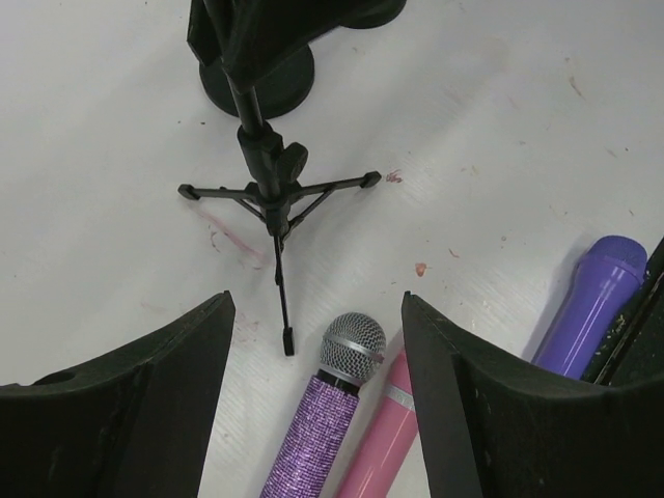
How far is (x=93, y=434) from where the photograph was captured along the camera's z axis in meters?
0.063

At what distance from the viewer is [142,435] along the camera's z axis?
0.079m

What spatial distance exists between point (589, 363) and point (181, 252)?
14.69 inches

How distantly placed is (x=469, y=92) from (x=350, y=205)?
0.183 m

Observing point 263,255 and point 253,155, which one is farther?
point 263,255

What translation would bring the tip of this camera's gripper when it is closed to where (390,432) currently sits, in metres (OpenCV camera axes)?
(0.048, 0.115, 0.155)

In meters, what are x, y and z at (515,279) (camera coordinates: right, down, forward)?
(0.165, 0.023, 0.369)

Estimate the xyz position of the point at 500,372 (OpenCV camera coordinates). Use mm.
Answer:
(32, 23, 77)

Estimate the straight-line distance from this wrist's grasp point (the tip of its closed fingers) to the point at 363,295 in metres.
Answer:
0.213

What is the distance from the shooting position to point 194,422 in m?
0.108

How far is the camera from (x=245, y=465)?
316 mm

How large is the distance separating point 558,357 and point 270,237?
261 mm

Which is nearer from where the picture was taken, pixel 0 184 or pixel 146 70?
pixel 0 184

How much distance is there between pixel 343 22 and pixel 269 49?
1.35 inches

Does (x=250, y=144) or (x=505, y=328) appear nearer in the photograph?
(x=250, y=144)

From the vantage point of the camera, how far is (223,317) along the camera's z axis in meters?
0.136

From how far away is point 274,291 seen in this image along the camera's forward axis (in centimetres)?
35.6

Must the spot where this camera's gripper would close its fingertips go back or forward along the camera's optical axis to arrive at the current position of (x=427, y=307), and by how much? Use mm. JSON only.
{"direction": "back", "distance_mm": 21}

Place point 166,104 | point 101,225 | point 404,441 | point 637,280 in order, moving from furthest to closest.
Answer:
1. point 166,104
2. point 101,225
3. point 637,280
4. point 404,441

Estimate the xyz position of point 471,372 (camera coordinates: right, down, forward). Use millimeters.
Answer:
(27, 23, 79)

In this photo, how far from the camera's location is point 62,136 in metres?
0.387

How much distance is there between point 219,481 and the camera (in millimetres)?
312

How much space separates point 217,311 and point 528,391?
9.4cm

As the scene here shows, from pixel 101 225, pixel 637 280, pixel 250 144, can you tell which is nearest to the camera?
pixel 250 144

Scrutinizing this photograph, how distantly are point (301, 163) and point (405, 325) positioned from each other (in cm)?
16.7

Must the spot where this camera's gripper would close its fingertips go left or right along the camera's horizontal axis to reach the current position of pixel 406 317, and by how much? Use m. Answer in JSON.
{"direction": "right", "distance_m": 0.031}

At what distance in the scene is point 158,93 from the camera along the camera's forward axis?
40.5cm
